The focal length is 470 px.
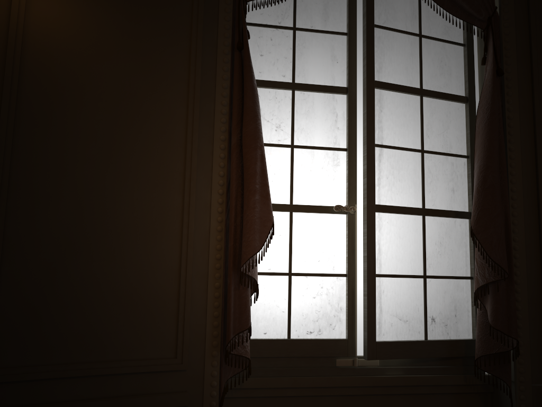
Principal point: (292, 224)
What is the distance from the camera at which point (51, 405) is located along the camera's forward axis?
62.6 inches

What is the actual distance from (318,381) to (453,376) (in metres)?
0.67

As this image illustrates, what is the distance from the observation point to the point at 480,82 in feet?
8.26

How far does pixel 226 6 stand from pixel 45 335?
1.53 meters

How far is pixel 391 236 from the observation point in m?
2.26

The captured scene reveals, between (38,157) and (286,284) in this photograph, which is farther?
(286,284)

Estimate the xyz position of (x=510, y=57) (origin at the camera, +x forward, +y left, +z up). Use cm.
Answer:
(227, -105, 81)

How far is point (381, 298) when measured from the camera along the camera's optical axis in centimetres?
220

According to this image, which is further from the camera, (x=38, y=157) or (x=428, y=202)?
(x=428, y=202)

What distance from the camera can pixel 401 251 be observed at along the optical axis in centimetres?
227

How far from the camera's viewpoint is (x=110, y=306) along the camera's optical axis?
1750 millimetres

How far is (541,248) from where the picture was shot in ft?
7.00

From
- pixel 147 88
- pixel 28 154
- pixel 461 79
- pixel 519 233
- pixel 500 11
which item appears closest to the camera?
pixel 28 154

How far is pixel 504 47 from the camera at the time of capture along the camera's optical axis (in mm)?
2276

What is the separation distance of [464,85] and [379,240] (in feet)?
3.30

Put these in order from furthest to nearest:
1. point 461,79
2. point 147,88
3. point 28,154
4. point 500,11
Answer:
point 461,79
point 500,11
point 147,88
point 28,154

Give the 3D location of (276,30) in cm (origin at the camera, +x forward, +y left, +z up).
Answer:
(239, 8, 99)

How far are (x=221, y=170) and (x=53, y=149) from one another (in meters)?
0.63

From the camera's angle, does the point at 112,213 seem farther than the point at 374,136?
No

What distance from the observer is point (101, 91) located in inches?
71.5

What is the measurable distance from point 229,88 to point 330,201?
0.72 meters

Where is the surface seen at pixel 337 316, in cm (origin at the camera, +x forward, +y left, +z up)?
(226, -22, -44)

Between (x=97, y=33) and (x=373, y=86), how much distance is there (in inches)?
49.3
